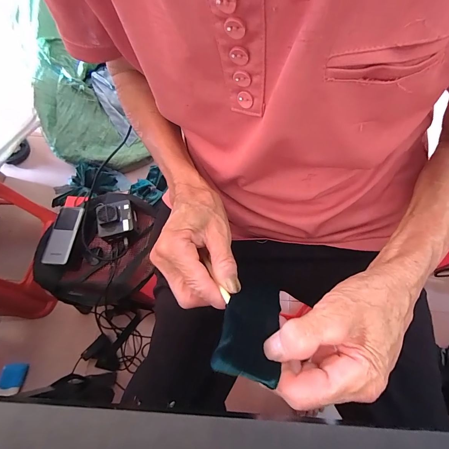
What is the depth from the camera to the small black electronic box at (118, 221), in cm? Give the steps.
Opposite edges: (96, 219), (135, 219)
True size across the line of sight ≈ 8.7 cm
Size in the image = 135 − 96 = 39 px
Focal length ≈ 270 px
Distance from the camera = focal length × true size / size in the image = 270 × 8.7 / 39 = 60.2 cm
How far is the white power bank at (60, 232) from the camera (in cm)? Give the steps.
Opposite edges: (72, 206), (52, 265)
True size across the line of sight ≈ 12.9 cm
Size in the image = √((72 − 52)² + (265 − 206)²) = 62 px
Distance from the camera = focal length × true size / size in the image = 270 × 12.9 / 62 = 56.2 cm
